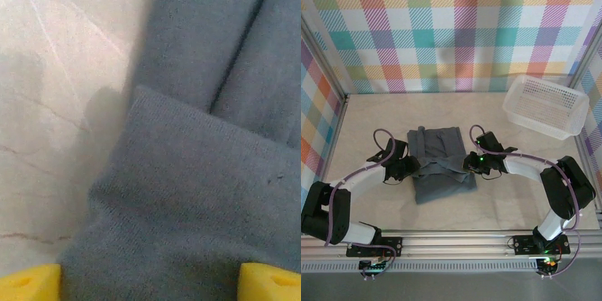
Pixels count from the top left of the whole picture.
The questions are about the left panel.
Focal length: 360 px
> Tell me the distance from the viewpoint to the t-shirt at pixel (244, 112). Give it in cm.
12 cm
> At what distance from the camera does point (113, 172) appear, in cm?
10 cm
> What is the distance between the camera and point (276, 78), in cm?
12 cm
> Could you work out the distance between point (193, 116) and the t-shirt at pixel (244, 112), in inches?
1 in
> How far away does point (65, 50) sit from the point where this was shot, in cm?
11 cm
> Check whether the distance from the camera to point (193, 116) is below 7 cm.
nope
